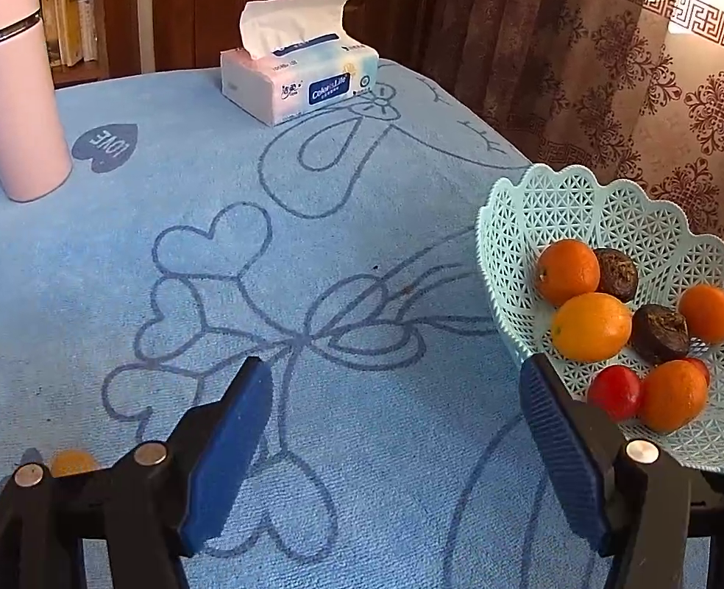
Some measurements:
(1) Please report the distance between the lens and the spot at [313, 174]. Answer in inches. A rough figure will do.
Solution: 12 in
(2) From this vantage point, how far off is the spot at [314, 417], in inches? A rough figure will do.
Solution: 8 in
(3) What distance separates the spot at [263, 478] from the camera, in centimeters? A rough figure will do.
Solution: 17 cm
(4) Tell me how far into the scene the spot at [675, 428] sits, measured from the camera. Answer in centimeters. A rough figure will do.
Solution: 18 cm
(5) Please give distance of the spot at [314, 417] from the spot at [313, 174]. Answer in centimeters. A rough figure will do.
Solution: 18 cm
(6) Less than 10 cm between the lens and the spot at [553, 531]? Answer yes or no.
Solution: No
